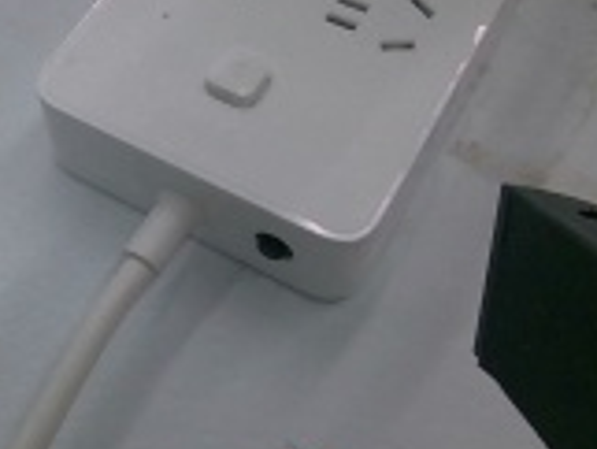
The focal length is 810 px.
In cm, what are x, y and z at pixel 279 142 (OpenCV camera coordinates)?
(-0.5, -1.8, 17.8)

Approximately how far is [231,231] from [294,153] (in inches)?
0.90

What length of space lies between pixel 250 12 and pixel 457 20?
0.048 metres

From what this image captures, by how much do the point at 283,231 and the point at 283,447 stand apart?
4.6 cm

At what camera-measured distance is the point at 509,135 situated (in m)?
0.219

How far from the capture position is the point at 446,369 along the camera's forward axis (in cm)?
18.8

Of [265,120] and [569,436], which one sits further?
[265,120]

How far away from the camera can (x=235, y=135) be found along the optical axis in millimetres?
178

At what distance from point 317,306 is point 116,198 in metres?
0.057

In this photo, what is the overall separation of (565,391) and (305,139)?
92 mm

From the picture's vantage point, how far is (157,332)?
0.186 m

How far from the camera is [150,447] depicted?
0.173 metres

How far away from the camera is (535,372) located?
0.344 ft

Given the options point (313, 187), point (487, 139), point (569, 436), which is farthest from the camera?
point (487, 139)

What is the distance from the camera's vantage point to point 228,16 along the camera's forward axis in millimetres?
194

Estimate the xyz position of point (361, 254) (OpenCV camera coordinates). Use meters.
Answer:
(0.012, 0.006, 0.174)

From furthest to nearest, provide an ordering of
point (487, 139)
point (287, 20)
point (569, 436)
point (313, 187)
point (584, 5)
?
1. point (584, 5)
2. point (487, 139)
3. point (287, 20)
4. point (313, 187)
5. point (569, 436)

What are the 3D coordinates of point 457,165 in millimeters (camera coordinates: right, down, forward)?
(38, -15, 214)

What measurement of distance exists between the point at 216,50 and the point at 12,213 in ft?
0.217

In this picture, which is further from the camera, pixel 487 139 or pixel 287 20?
pixel 487 139

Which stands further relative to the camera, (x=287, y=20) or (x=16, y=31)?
(x=16, y=31)

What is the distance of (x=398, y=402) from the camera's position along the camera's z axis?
7.22 inches

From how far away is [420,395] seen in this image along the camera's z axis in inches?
7.27
